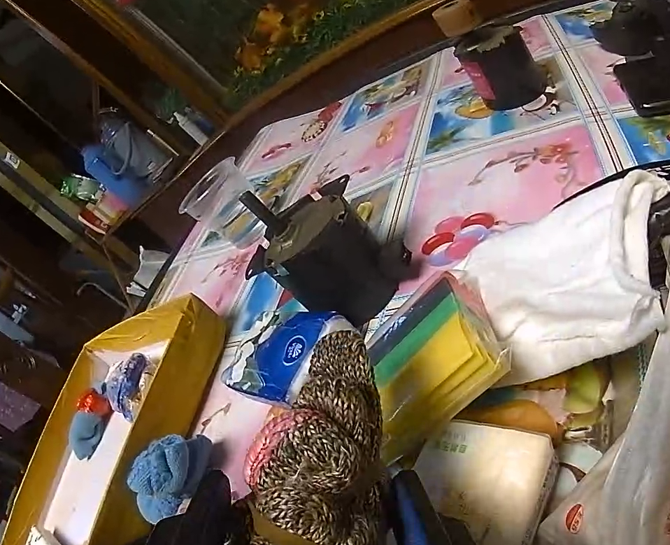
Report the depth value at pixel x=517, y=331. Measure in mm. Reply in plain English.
It's 144 mm away.
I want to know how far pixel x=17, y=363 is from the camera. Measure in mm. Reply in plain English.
Looks like 934 mm.
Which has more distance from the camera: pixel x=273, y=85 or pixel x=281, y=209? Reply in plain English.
Pixel x=273, y=85.
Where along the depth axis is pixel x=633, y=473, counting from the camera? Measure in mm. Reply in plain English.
Looks like 77 mm.
